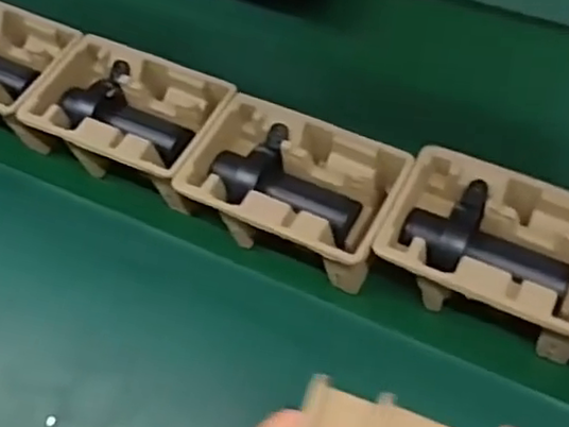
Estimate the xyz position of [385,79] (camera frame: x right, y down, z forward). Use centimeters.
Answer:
(22.1, -29.2, 150.3)

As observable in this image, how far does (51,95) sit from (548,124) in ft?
3.148

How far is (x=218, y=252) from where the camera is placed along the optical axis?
0.930m

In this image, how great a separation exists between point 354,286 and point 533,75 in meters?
0.817

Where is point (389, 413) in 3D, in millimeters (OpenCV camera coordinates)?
(72, 138, 477)

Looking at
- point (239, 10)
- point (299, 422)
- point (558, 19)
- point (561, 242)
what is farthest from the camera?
point (239, 10)

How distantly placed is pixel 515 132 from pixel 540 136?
2.01 inches

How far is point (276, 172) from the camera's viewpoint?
0.784m

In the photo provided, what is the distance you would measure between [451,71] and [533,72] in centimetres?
16.8

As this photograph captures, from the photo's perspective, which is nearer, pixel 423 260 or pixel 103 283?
pixel 423 260

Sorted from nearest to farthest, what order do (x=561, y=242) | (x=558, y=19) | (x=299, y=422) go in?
1. (x=299, y=422)
2. (x=561, y=242)
3. (x=558, y=19)

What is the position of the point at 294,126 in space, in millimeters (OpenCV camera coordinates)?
(11, -97, 776)

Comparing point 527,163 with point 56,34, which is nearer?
point 56,34

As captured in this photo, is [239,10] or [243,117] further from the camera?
[239,10]

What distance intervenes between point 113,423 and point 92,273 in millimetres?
235

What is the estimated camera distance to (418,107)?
4.918 ft

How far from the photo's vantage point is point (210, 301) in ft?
3.046

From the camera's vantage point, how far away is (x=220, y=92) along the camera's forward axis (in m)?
0.820

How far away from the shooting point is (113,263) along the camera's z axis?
0.911 m

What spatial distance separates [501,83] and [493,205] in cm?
80.3

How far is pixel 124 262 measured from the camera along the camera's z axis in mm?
911

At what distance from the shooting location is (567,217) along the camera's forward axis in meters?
0.693

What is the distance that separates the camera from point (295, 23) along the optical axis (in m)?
1.320
